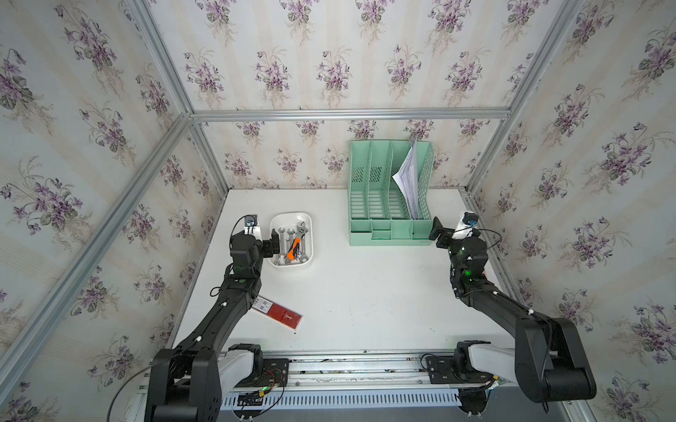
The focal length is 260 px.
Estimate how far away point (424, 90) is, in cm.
93.5
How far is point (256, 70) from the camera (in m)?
0.871
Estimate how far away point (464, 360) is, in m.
0.669
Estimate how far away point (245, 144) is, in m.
1.081
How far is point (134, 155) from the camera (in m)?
0.726
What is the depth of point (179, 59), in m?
0.830
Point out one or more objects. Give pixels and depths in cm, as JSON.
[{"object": "aluminium frame horizontal bar", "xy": [238, 112], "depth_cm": 97.4}, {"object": "white paper sheets", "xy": [406, 175], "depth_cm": 90.9}]
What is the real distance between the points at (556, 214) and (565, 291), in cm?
23.3
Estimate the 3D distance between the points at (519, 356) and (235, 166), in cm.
115.9
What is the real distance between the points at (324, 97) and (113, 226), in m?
0.745
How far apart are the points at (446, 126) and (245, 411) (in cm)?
118.0
